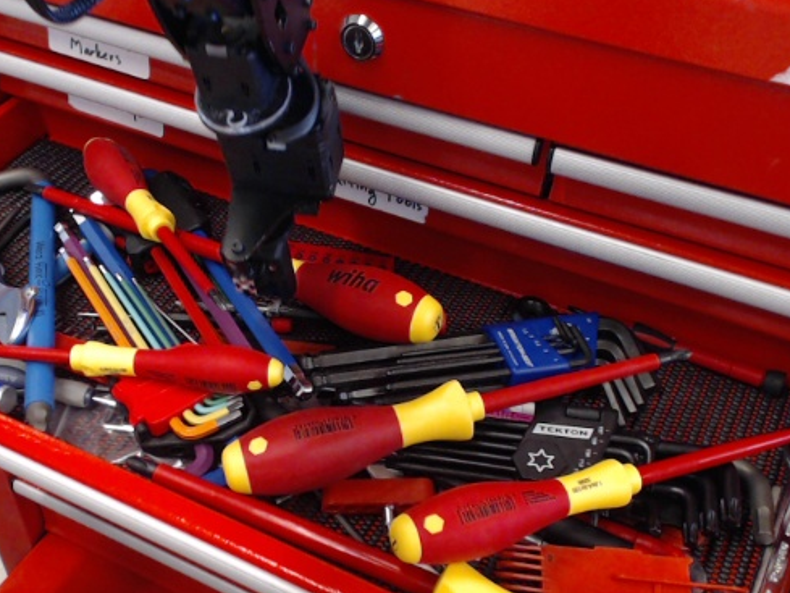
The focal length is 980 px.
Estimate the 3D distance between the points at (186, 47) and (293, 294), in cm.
14.0
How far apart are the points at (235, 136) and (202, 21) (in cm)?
4.5
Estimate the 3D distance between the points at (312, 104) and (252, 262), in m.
0.077
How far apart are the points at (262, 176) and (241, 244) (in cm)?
3.1
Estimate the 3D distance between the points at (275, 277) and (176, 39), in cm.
11.5
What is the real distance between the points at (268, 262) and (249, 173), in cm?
3.9
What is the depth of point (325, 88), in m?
0.397
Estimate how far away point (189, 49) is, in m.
0.365
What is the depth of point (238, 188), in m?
0.433
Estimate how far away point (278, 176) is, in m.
0.420
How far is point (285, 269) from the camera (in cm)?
44.6
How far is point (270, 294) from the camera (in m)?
0.479
